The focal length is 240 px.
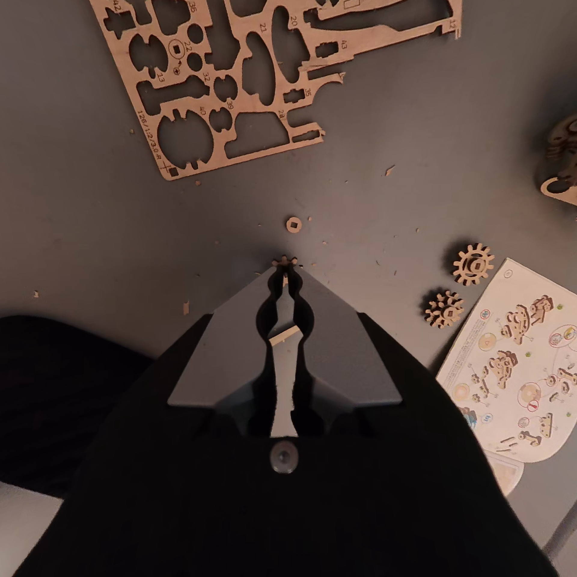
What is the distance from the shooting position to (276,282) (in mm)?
123

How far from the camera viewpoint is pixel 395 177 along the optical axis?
15.6cm

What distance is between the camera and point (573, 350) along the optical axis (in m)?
0.199

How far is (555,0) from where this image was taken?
0.448ft

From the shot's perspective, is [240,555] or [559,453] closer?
[240,555]

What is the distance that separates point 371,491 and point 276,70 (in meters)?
0.179

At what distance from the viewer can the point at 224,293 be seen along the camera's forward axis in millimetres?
168

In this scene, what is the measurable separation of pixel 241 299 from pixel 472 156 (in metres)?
0.173

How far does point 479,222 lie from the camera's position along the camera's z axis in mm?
167

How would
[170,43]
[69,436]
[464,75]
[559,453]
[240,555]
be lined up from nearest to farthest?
[240,555] → [170,43] → [464,75] → [69,436] → [559,453]

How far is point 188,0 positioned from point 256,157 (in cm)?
7.3

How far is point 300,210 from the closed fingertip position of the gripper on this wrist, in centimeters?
3.9

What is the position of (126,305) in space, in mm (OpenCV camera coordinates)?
(-110, 12, 164)

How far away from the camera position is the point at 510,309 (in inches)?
7.33

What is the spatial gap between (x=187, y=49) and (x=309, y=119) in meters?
0.070

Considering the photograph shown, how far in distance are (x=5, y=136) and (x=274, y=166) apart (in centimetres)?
14.9

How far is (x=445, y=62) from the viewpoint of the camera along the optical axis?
14.1 cm

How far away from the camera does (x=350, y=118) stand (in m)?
0.145

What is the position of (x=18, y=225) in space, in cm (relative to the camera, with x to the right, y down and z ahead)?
(-16.3, -3.8, 14.6)

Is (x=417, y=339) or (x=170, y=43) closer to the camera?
(x=170, y=43)

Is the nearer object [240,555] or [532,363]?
[240,555]

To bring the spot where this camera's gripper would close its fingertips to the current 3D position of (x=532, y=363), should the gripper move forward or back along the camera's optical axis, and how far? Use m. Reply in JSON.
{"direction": "forward", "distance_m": 0.045}

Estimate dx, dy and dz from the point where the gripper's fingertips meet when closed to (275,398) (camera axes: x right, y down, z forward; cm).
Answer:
(-0.9, 10.1, 3.9)

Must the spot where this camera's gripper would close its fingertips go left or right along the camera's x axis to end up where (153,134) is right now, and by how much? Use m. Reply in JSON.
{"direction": "left", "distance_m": 0.073}

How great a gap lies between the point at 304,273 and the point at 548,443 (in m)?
0.276

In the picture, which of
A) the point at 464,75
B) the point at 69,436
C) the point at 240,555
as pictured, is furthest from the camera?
the point at 69,436

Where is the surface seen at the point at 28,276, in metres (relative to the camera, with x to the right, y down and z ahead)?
(-0.166, -0.008, 0.154)
